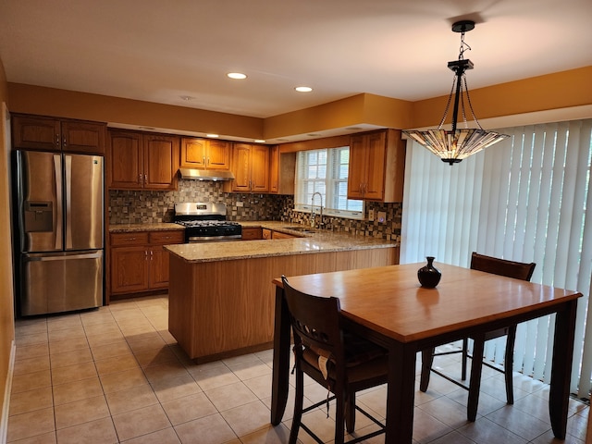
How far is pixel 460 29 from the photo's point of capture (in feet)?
6.81

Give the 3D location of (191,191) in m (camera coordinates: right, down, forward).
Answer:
(-1.49, -0.43, 5.57)

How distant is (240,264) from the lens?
323 centimetres

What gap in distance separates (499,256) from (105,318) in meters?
3.80

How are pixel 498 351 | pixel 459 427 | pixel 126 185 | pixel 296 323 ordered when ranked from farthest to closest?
pixel 126 185 > pixel 498 351 > pixel 459 427 > pixel 296 323

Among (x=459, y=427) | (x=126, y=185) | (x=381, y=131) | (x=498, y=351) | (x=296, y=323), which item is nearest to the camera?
(x=296, y=323)

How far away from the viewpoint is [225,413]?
2473 millimetres

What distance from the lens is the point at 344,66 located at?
2.84 meters

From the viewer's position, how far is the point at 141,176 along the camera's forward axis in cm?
482

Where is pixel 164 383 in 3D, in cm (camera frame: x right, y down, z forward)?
(-94, 115, 280)

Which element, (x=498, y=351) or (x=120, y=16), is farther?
(x=498, y=351)

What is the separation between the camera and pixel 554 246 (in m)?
2.89

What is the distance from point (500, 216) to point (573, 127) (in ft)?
2.70

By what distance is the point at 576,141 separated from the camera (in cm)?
277

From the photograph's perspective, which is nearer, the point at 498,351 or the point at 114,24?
the point at 114,24

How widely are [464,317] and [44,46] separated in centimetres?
307

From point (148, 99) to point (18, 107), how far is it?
3.86 feet

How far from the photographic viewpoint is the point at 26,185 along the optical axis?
372cm

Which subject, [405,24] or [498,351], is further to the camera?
[498,351]

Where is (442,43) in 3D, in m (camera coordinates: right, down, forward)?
(0.88, -1.06, 2.34)

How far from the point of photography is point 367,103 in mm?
3617

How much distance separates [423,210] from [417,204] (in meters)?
0.09

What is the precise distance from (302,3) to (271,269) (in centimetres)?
213
